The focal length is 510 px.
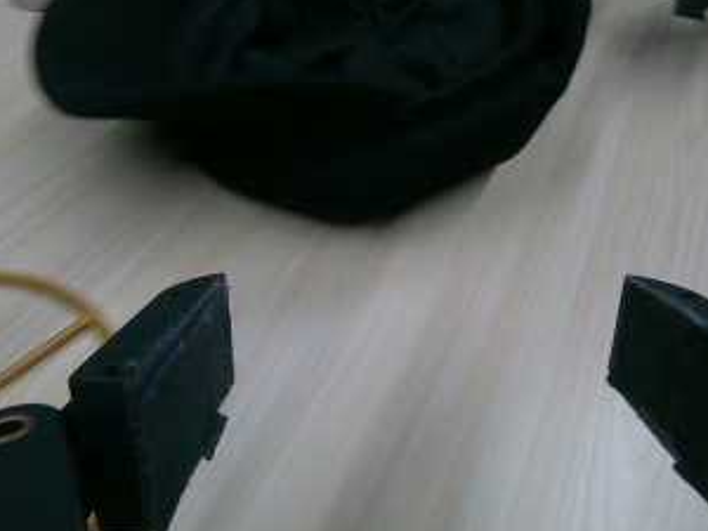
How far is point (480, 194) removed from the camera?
26.7 centimetres

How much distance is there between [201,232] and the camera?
0.250 metres

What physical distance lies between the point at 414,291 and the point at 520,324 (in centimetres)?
4.9

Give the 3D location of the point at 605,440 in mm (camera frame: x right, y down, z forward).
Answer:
(96, 67, 189)

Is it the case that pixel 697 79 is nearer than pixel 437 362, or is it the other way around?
pixel 437 362

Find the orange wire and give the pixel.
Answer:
(8, 371)

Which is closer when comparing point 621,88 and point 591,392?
point 591,392

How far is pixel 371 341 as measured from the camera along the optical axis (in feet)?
0.706

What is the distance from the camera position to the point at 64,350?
8.32 inches

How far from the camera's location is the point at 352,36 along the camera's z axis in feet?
0.963

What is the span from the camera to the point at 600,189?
0.270m

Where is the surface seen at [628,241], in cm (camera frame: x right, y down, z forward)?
(13.7, -1.2, 24.8)

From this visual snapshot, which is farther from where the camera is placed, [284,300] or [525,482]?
[284,300]

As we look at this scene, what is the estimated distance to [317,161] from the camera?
23.3 cm

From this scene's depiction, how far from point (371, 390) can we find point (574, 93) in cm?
24.0

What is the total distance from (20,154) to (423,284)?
227mm

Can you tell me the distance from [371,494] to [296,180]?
13.8cm

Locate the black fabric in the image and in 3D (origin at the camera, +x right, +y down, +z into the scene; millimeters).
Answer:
(350,83), at (-1, -75, 211)

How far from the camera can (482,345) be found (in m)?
0.214
